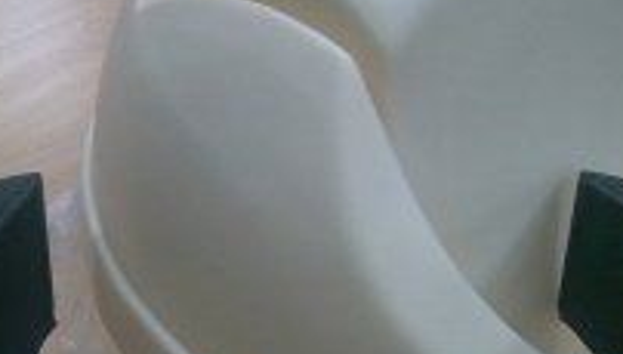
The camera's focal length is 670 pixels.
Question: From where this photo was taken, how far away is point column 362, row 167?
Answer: Around 6.5 centimetres.

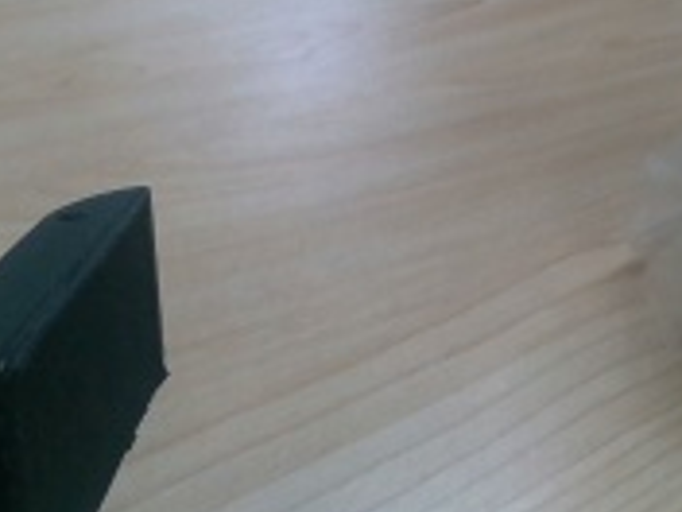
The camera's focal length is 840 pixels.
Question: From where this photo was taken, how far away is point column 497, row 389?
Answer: Around 24.6 centimetres.

